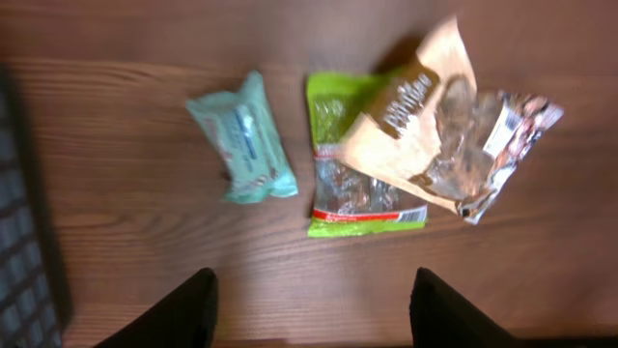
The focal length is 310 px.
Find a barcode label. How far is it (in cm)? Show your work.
Location: (509, 120)
Endpoints: (491, 155), (513, 111)
Size in pixels = sqrt((513 - 491)^2 + (155 - 111)^2) = 49 px
Actual size ≈ 5.1 cm
Distance = focal length * actual size / size in pixels = 310 * 5.1 / 49 = 32.3 cm
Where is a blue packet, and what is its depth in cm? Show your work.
Location: (233, 115)
Endpoints: (224, 92), (268, 195)
Size in pixels = sqrt((268 - 224)^2 + (195 - 92)^2) = 112 px
Actual size ≈ 11.1 cm
Distance = focal length * actual size / size in pixels = 310 * 11.1 / 112 = 30.7 cm
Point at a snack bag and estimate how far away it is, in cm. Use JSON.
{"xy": [440, 138], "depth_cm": 31.9}
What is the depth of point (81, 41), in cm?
29.3
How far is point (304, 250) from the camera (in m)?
0.38
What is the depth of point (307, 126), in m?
0.34
